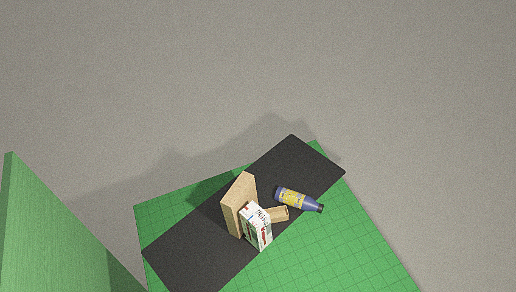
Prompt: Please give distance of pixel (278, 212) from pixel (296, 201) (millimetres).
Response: 72

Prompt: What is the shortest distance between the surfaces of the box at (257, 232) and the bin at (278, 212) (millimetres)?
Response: 23

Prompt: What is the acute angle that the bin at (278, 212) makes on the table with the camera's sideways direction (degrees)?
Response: 10

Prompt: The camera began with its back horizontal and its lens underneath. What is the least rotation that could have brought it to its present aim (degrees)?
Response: 40

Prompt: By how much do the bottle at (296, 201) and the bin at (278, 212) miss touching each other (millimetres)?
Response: 10

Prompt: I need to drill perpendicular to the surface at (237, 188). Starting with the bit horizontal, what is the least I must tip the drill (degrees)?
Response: 90

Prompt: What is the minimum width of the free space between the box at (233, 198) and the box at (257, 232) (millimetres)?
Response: 12

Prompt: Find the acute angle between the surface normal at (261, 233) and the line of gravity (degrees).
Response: 90

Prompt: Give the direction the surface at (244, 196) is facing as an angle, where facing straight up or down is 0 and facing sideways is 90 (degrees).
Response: 90

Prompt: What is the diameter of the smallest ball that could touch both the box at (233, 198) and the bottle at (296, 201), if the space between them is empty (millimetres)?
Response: 56

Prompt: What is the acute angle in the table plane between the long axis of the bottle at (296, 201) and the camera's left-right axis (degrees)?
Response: 25

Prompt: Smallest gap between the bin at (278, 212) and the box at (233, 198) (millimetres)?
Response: 21

